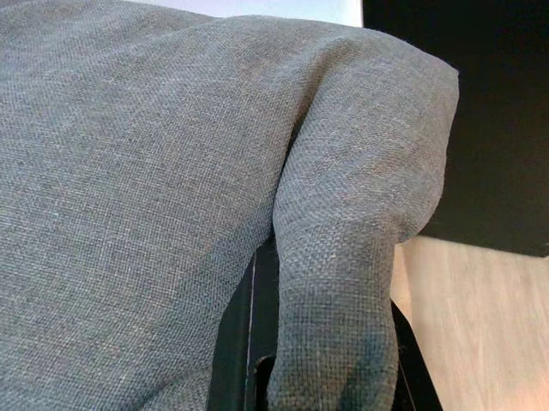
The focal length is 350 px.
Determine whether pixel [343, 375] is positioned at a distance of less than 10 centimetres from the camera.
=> Yes.
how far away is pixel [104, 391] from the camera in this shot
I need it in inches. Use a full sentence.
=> From where the picture was taken, pixel [104, 391] is about 2.9 inches away.
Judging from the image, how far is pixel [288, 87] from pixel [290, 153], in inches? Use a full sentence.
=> A straight line from pixel [288, 87] to pixel [290, 153] would be 1.1 inches long.
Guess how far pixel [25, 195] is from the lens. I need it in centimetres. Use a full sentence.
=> The distance from the camera to pixel [25, 195] is 9.1 centimetres.
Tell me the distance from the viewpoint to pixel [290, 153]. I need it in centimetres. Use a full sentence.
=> The range from the camera to pixel [290, 153] is 10.1 centimetres.
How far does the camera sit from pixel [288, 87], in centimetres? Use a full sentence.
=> The camera sees pixel [288, 87] at a depth of 11.4 centimetres.
